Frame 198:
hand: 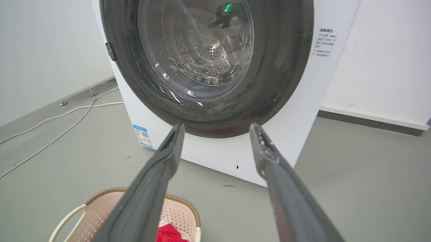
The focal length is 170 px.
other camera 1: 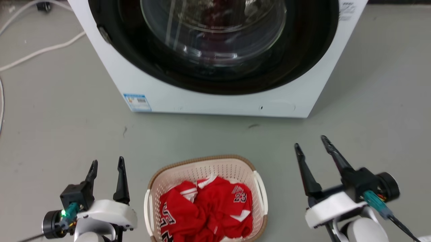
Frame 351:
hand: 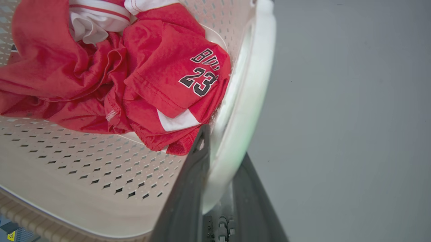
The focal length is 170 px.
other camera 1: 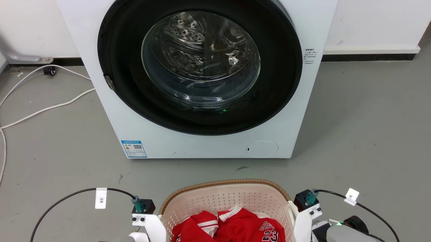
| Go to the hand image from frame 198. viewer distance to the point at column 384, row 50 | 71 centimeters |
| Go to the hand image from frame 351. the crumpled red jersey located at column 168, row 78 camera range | 22 centimeters |
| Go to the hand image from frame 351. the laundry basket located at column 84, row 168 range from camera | 20 centimeters |
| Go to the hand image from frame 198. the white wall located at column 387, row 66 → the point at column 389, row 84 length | 9 centimeters |
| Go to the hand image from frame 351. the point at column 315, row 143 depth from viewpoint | 44 centimeters |
